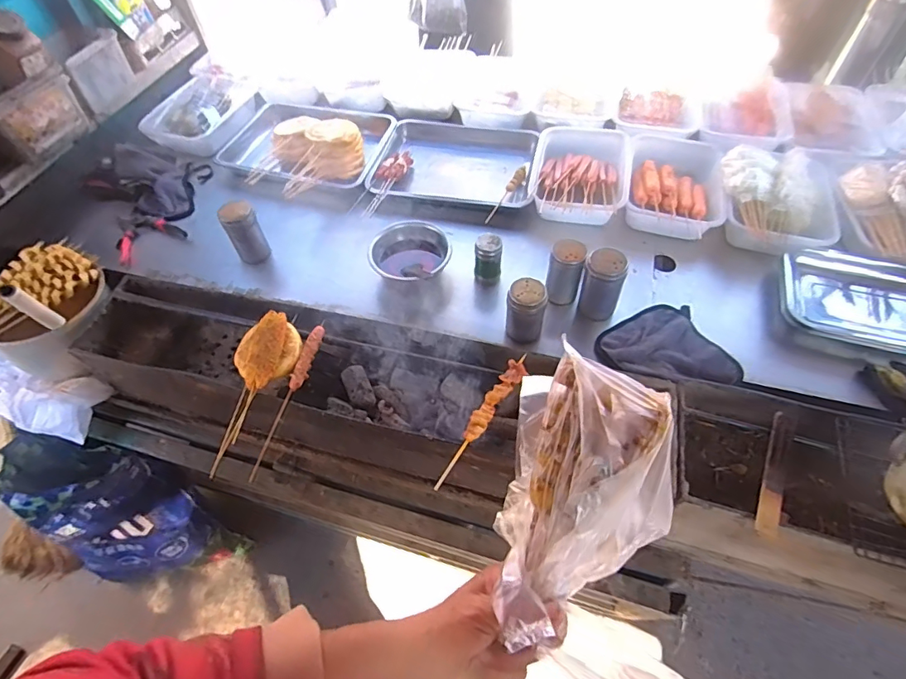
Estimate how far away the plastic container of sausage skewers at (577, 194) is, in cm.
103.5
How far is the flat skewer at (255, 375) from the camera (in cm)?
80.3
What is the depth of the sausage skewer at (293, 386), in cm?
79.5
